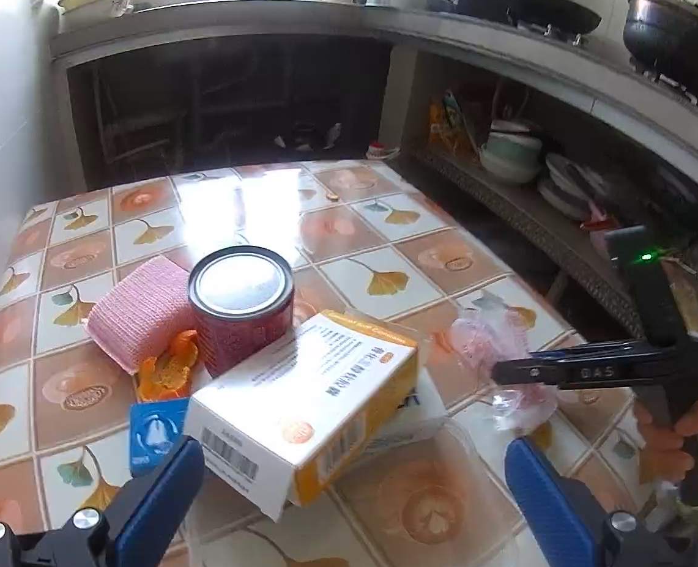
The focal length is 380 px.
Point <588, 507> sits 6.6 cm from the camera.
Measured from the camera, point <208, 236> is 40.5 cm away.
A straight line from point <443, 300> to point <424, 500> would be 20.1 cm long.
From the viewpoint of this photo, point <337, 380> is 18.6 cm away.
